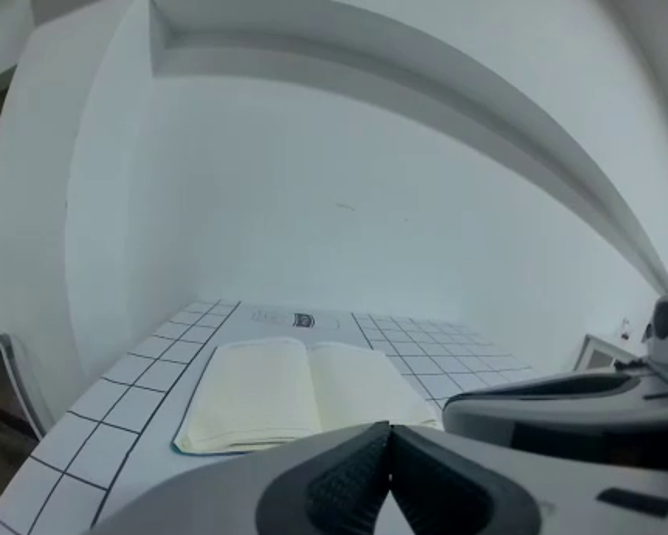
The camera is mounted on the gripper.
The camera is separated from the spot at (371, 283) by 26 inches.
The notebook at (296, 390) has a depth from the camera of 11 inches.
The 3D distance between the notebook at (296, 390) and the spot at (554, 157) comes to 46 inches.
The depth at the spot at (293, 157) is 23 inches.
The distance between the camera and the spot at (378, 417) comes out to 9 inches.
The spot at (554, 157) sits 26 inches from the camera.
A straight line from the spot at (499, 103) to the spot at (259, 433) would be 38 inches long.
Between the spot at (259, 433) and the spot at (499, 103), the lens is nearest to the spot at (259, 433).
